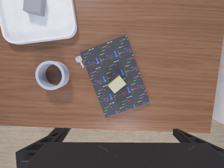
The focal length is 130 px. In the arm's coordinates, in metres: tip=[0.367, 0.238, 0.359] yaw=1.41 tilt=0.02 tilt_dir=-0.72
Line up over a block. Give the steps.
Block: pixel (116, 84)
Where the gripper would land: (114, 87)
Offset right in the picture ≈ 0.007 m
Offset up in the picture ≈ 0.009 m
Picture right, in the arm's axes = (cos(yaw), sin(yaw)) = (cos(1.41), sin(1.41)) = (0.160, 0.987)
Picture up, in the arm's axes = (-sin(yaw), cos(yaw)) = (-0.987, 0.160)
Move = offset right · picture right + offset up · picture up = 0.007 · (0.160, 0.987) + 0.009 · (-0.987, 0.160) = (-0.008, 0.008) m
Target = tip + move = (0.367, 0.238) + (-0.008, 0.008) = (0.359, 0.246) m
Distance to move = √((-0.008)² + 0.008²) = 0.011 m
Lined up already (within 0.02 m)? 0.011 < 0.02, so yes
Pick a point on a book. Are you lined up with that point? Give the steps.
Book: pixel (108, 68)
Where the gripper would land: (114, 87)
Offset right in the picture ≈ -0.021 m
Offset up in the picture ≈ 0.058 m
Picture right, in the arm's axes = (cos(yaw), sin(yaw)) = (cos(1.41), sin(1.41)) = (0.160, 0.987)
Picture up, in the arm's axes = (-sin(yaw), cos(yaw)) = (-0.987, 0.160)
Move = offset right · picture right + offset up · picture up = -0.021 · (0.160, 0.987) + 0.058 · (-0.987, 0.160) = (-0.061, -0.011) m
Target = tip + move = (0.367, 0.238) + (-0.061, -0.011) = (0.306, 0.227) m
Distance to move = √((-0.061)² + (-0.011)²) = 0.062 m
Lined up (within 0.02 m)? 0.062 ≥ 0.02, so no
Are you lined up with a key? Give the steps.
Key: pixel (79, 60)
Where the gripper would land: (114, 87)
Offset right in the picture ≈ -0.121 m
Offset up in the picture ≈ 0.085 m
Picture right, in the arm's axes = (cos(yaw), sin(yaw)) = (cos(1.41), sin(1.41)) = (0.160, 0.987)
Picture up, in the arm's axes = (-sin(yaw), cos(yaw)) = (-0.987, 0.160)
Move = offset right · picture right + offset up · picture up = -0.121 · (0.160, 0.987) + 0.085 · (-0.987, 0.160) = (-0.103, -0.106) m
Target = tip + move = (0.367, 0.238) + (-0.103, -0.106) = (0.264, 0.132) m
Distance to move = √((-0.103)² + (-0.106)²) = 0.148 m
Lined up (within 0.02 m)? 0.148 ≥ 0.02, so no
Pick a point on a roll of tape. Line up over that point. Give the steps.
Roll of tape: pixel (42, 76)
Where the gripper would land: (114, 87)
Offset right in the picture ≈ -0.243 m
Offset up in the picture ≈ 0.031 m
Picture right, in the arm's axes = (cos(yaw), sin(yaw)) = (cos(1.41), sin(1.41)) = (0.160, 0.987)
Picture up, in the arm's axes = (-sin(yaw), cos(yaw)) = (-0.987, 0.160)
Move = offset right · picture right + offset up · picture up = -0.243 · (0.160, 0.987) + 0.031 · (-0.987, 0.160) = (-0.069, -0.235) m
Target = tip + move = (0.367, 0.238) + (-0.069, -0.235) = (0.298, 0.003) m
Distance to move = √((-0.069)² + (-0.235)²) = 0.245 m
Lined up already (within 0.02 m)? 0.245 ≥ 0.02, so no
